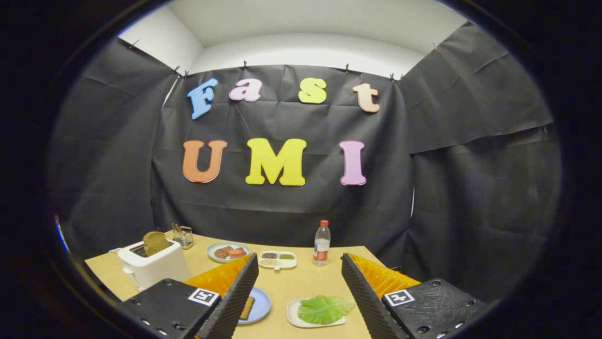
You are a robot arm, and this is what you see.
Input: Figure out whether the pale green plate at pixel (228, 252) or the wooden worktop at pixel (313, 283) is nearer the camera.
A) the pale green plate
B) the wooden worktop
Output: B
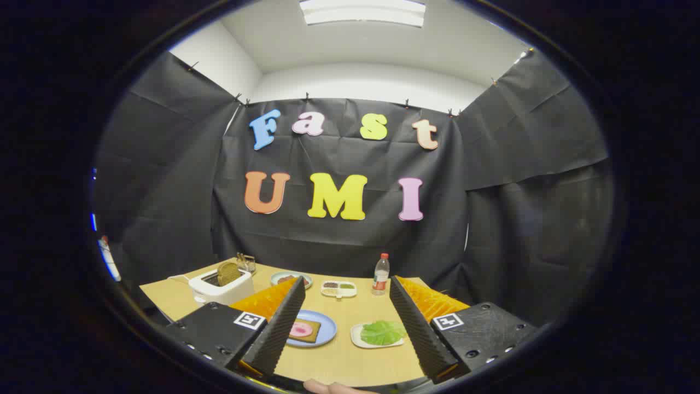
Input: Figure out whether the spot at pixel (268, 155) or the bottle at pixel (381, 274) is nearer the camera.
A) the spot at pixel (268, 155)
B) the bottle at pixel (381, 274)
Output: B
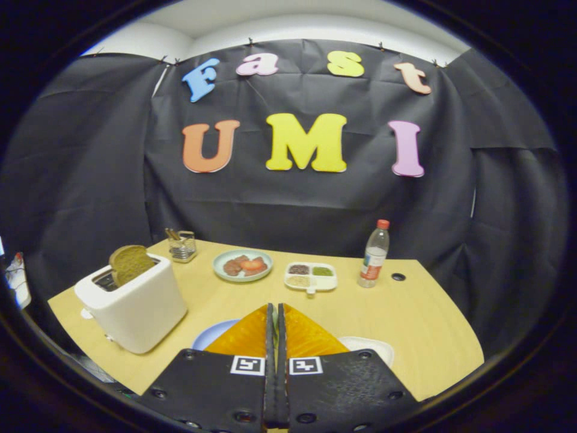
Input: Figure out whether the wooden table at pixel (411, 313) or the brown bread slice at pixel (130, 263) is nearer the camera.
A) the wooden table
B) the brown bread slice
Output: B
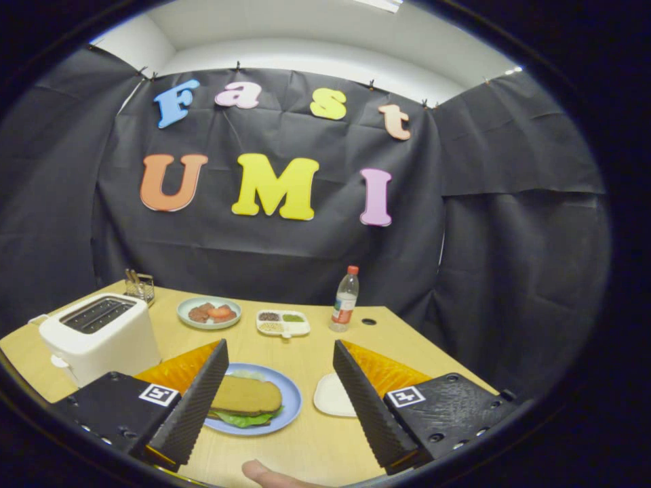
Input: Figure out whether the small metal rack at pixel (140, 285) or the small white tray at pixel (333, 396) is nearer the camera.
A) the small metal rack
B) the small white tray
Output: B
